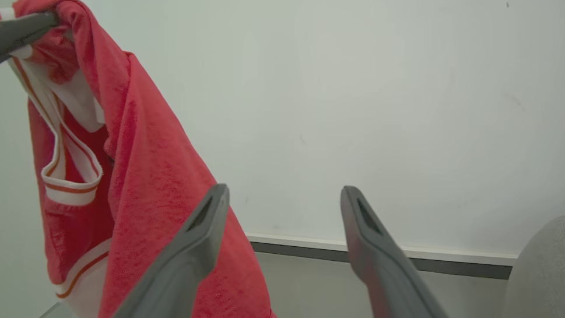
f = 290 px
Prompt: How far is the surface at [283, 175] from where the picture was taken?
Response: It's roughly 76.2cm from the lens.

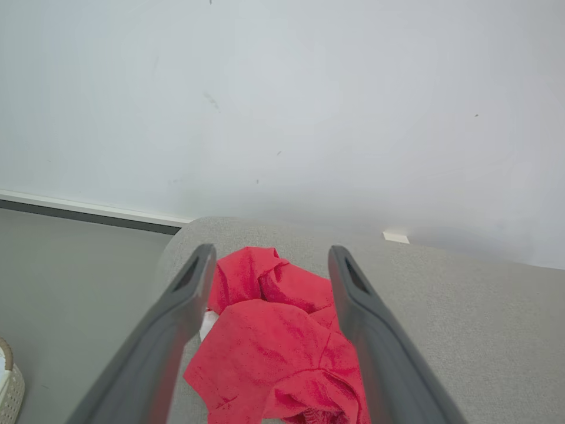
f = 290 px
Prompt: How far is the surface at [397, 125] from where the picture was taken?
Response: It's roughly 54.1cm from the lens.

